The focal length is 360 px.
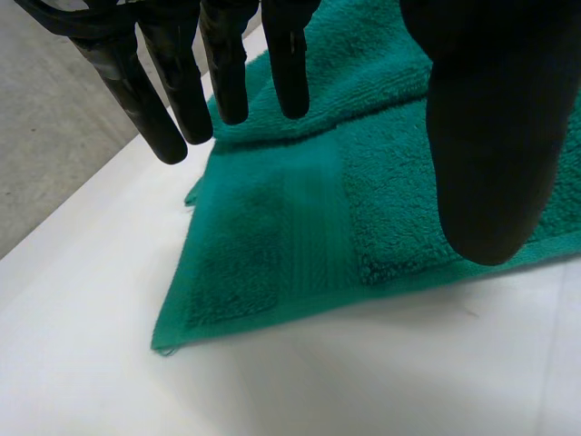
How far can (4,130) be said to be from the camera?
436 mm

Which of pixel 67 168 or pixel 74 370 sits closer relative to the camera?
pixel 74 370

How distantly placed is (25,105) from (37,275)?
0.244 metres

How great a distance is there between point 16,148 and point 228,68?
1.468ft

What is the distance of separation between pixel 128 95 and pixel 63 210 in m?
0.425

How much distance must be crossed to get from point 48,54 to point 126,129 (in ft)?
0.426

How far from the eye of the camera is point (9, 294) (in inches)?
13.58

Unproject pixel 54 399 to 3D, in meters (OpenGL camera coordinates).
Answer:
(-0.132, -0.099, -0.197)

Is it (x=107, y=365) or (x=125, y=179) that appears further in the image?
(x=125, y=179)

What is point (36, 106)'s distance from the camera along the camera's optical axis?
18.00 inches

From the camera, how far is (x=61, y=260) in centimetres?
34.1

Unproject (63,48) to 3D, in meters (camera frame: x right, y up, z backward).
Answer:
(-0.306, 0.231, -0.474)

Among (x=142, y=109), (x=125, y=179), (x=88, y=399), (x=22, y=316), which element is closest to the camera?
(x=142, y=109)

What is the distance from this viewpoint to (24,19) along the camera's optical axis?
44.2cm

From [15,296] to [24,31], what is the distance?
1.101ft

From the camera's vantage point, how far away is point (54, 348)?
0.769 ft

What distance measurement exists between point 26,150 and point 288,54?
462 millimetres

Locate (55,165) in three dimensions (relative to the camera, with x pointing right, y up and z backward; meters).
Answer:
(-0.319, 0.075, -0.478)

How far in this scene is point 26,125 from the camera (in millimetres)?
452

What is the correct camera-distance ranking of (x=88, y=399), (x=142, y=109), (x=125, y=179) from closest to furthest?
(x=142, y=109) < (x=88, y=399) < (x=125, y=179)

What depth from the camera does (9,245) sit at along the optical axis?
447 millimetres

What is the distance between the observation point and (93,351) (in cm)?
21.1

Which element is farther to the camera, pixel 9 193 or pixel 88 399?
pixel 9 193
